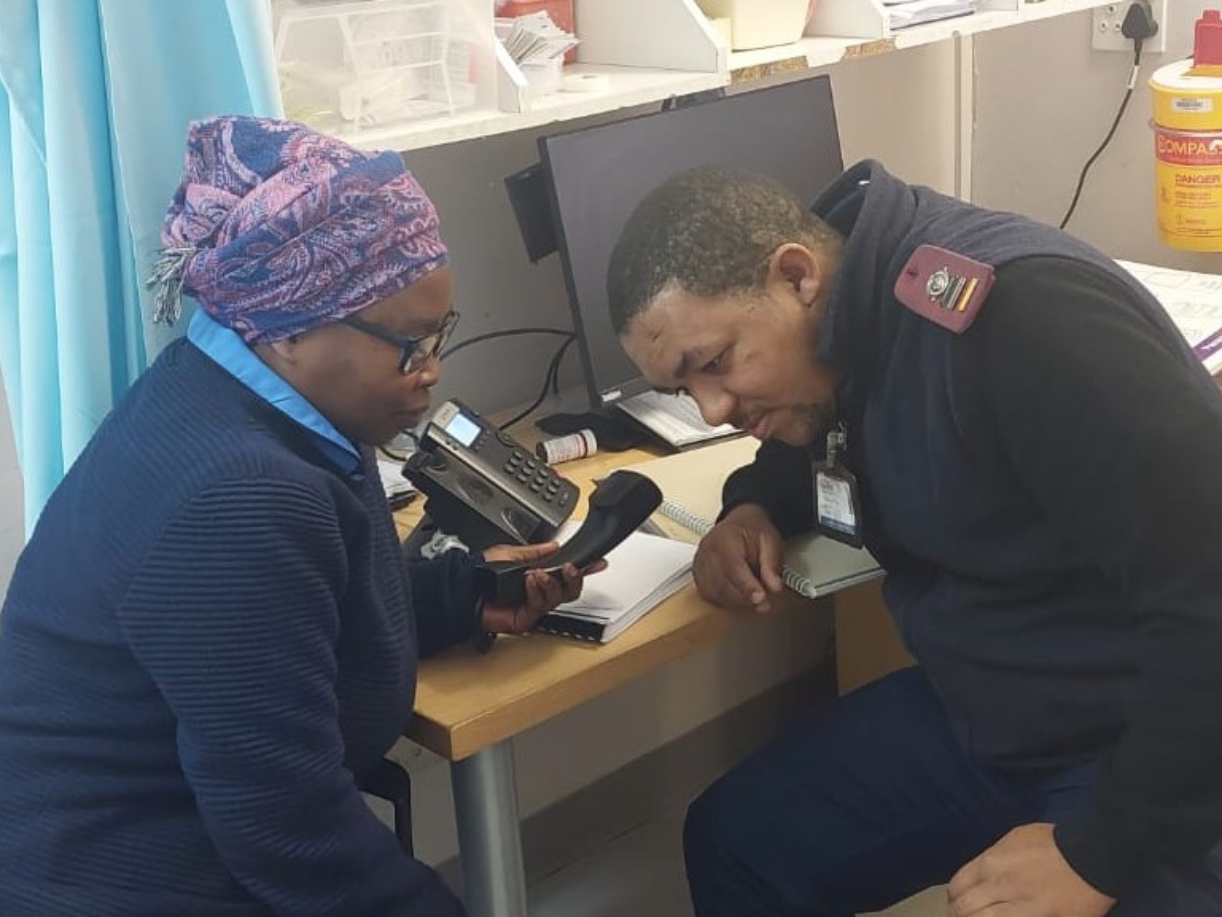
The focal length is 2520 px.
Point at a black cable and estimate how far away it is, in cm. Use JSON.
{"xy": [1108, 134], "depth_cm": 350.9}
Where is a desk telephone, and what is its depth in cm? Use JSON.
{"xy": [517, 497], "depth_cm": 265.5}
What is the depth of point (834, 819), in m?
2.553
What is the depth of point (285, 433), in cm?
226.3
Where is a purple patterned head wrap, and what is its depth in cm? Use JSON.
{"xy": [288, 228], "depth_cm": 222.0}
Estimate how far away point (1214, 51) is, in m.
3.254
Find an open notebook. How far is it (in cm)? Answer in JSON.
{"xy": [707, 502], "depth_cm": 277.5}
